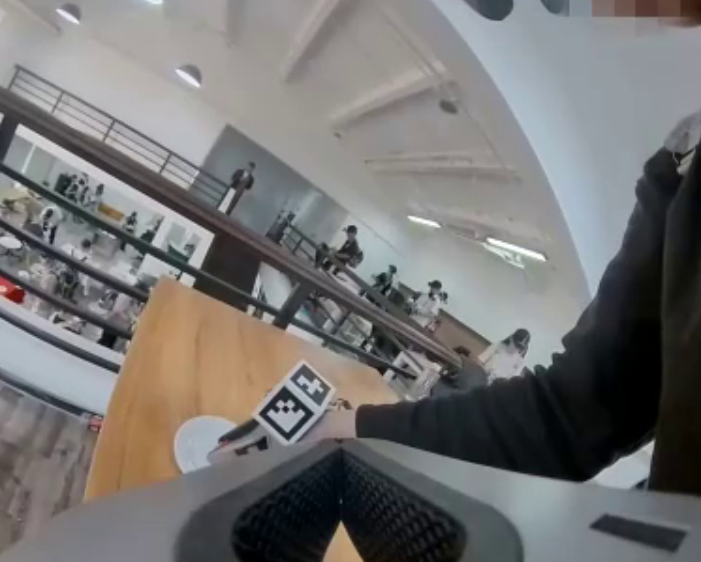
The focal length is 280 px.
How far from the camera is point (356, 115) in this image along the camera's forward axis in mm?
4169

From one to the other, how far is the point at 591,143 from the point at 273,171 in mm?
5021

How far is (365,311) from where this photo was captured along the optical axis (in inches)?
46.10

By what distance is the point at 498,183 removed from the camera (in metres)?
3.47

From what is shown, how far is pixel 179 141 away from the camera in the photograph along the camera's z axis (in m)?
4.38

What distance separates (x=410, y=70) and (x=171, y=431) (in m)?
3.87

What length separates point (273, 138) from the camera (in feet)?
16.23

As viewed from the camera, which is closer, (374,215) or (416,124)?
(416,124)

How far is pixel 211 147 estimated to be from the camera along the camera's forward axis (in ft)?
15.36

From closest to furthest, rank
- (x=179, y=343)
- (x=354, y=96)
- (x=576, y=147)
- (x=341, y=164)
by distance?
1. (x=179, y=343)
2. (x=576, y=147)
3. (x=354, y=96)
4. (x=341, y=164)

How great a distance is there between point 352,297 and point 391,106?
142.88 inches

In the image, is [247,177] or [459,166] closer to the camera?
[459,166]

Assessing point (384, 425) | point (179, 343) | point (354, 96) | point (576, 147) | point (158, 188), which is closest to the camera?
point (384, 425)

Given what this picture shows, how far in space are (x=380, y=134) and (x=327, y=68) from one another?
4.388 feet

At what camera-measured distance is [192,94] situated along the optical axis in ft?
13.69

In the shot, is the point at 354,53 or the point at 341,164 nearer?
the point at 354,53

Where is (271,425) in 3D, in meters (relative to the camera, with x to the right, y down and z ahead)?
(-0.100, 0.181, 0.323)

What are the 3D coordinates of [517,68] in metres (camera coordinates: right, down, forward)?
(0.761, -0.994, 1.067)

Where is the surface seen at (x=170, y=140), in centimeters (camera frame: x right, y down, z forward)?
(-311.7, -253.7, 430.2)

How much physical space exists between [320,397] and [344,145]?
5.87 meters

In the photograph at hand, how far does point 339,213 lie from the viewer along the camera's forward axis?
6024 mm

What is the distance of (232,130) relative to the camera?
473.8cm

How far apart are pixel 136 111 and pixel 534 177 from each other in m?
5.76
